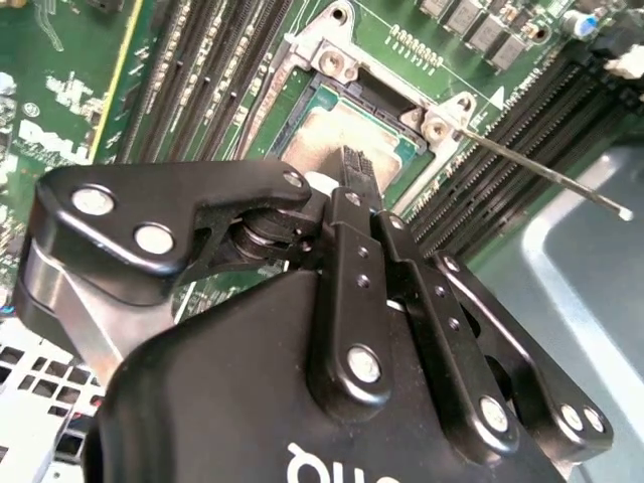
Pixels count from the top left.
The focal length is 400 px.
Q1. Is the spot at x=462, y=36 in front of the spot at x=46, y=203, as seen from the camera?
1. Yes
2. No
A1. 2.

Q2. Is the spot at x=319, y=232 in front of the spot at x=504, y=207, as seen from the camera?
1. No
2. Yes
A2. 2.

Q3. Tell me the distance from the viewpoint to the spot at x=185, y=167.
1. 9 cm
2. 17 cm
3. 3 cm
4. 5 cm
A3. 1.

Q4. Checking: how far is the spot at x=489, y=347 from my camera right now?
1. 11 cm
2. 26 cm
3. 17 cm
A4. 1.

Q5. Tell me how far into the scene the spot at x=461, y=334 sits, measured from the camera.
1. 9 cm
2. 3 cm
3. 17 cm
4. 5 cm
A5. 1.

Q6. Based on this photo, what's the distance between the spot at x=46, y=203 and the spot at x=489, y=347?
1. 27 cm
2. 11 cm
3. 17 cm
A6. 2.

